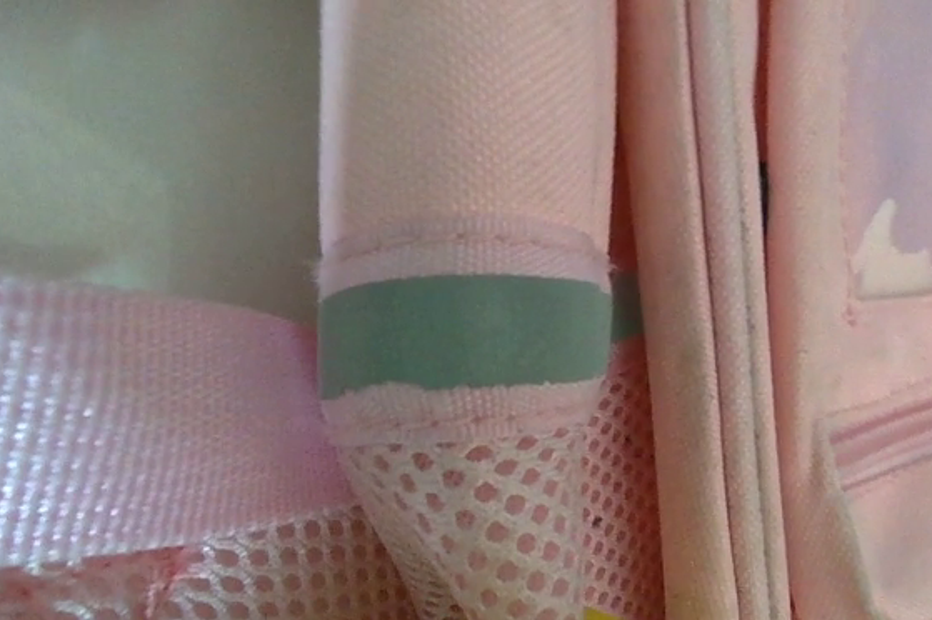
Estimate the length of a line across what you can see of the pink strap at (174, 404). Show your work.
Actual size ≈ 2.6 cm
Edges: (174, 300), (174, 545)
Size in pixels = 545 - 300 = 245 px
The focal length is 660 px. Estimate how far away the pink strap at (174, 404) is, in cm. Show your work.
Depth = focal length · actual size / size in pixels = 660 · 2.6 / 245 = 7.0 cm
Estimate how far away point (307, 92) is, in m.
0.079
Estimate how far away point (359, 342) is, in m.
0.063
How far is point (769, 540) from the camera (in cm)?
9.1
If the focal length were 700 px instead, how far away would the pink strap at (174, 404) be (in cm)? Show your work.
Depth = focal length · actual size / size in pixels = 700 · 2.6 / 245 = 7.4 cm
